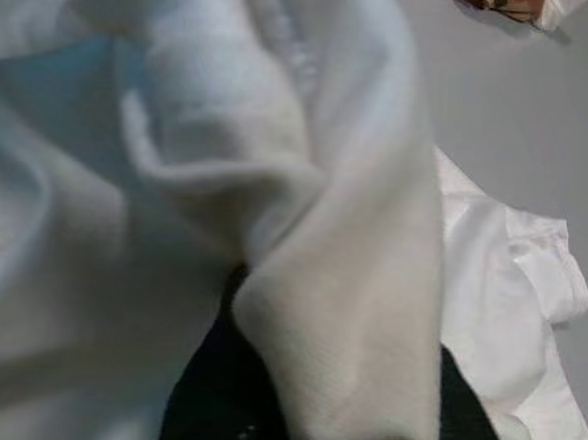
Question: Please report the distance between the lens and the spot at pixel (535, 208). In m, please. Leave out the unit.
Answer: 0.387

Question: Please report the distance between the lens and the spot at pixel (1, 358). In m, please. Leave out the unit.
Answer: 0.098

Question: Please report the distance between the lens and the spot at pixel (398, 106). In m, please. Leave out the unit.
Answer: 0.063

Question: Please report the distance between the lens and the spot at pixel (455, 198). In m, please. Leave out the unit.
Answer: 0.297

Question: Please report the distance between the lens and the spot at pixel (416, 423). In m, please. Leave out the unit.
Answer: 0.057

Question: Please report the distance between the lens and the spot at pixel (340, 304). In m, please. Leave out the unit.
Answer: 0.058

